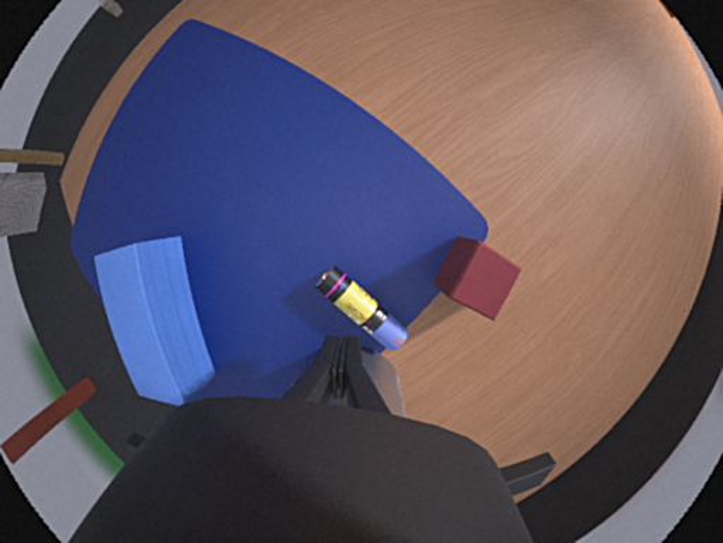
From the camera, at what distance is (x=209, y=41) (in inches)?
4.88

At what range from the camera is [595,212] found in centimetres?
15.1

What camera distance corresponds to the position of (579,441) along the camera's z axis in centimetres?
21.4

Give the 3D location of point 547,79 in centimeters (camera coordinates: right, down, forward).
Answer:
(16.1, -16.5, 12.9)

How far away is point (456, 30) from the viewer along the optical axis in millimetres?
124

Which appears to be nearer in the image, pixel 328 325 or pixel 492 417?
pixel 328 325

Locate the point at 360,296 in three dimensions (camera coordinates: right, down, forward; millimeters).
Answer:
(0, 15, 151)

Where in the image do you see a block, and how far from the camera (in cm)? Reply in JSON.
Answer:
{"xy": [156, 320], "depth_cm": 12.4}

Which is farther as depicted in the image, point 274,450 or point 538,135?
point 538,135

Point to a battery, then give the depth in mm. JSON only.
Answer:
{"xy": [362, 308], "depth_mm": 150}

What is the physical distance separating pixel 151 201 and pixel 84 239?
5.73 inches

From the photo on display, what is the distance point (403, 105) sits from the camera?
141mm

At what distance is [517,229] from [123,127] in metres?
0.365

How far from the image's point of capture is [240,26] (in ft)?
0.401

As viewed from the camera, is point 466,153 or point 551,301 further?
point 551,301

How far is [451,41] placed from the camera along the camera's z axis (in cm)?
12.7

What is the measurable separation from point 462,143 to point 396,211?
0.222ft

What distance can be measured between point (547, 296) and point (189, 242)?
0.941 feet

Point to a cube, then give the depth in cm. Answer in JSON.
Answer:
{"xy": [476, 276], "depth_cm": 12.7}

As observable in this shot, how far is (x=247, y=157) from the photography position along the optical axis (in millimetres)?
148
